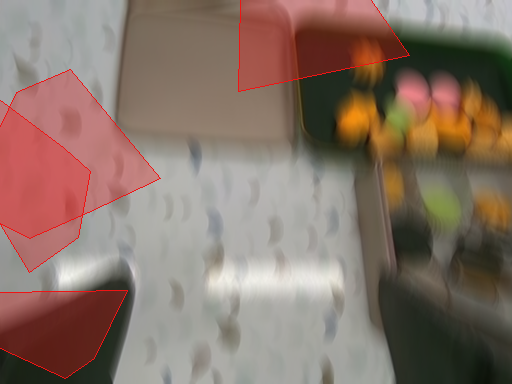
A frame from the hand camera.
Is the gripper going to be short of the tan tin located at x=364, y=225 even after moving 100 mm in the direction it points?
yes
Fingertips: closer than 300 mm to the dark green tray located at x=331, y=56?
no
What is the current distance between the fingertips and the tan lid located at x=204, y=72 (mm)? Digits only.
365
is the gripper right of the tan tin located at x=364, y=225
no
